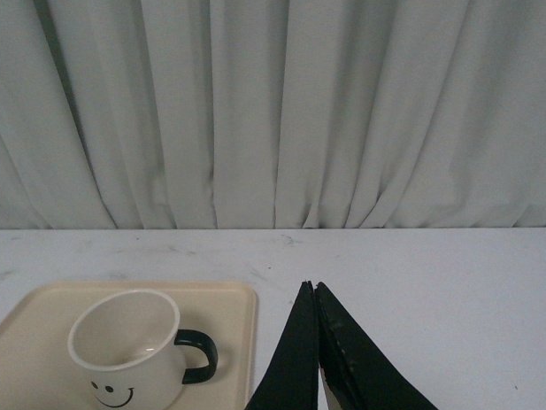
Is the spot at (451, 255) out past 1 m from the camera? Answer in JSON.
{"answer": false}

